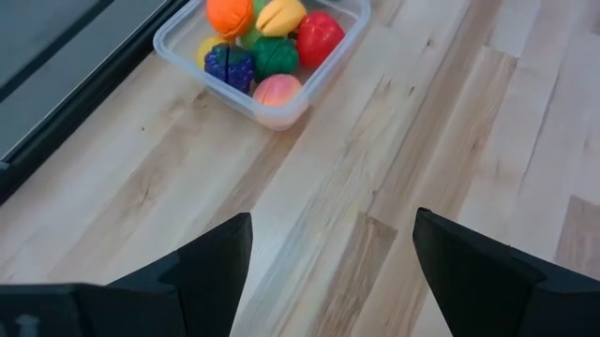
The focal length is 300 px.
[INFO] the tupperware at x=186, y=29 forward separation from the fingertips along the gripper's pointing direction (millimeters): 252
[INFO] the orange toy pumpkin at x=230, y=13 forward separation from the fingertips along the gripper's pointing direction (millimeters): 244
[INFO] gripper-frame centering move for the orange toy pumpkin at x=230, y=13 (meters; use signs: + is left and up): [0.08, 0.10]
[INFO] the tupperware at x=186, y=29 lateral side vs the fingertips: left
